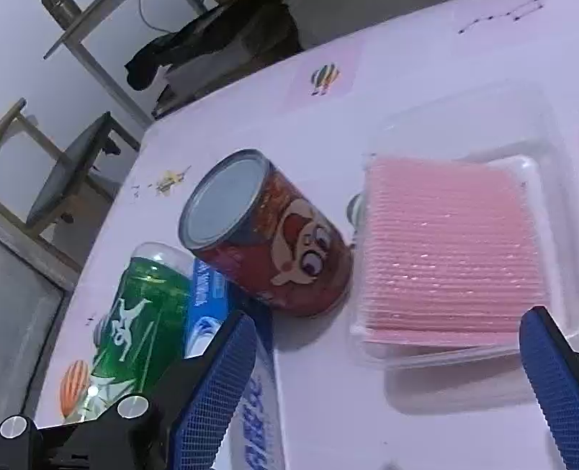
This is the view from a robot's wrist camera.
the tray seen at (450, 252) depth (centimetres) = 18.3
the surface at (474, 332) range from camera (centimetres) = 16.5
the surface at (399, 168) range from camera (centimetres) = 21.2
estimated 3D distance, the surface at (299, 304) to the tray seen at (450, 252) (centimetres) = 10.5
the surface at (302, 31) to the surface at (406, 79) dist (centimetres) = 89.5
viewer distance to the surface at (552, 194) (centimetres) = 21.5
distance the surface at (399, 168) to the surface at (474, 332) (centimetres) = 8.9
